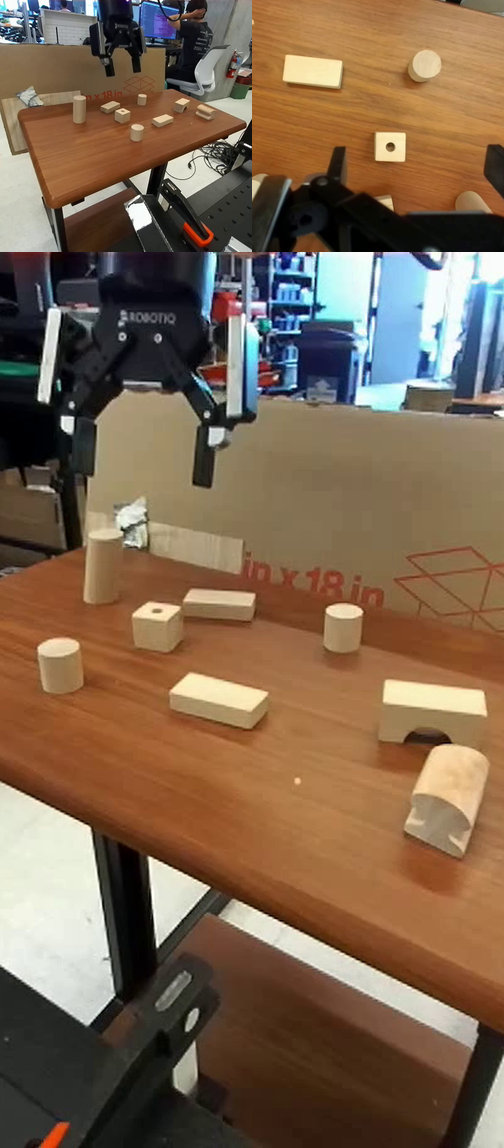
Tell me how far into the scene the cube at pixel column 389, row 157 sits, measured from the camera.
Around 25.1 centimeters
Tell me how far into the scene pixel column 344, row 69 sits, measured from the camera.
Around 28.5 centimeters
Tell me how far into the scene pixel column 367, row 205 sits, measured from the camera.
Around 9.0 centimeters
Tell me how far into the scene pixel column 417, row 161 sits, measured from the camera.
Around 28.8 centimeters
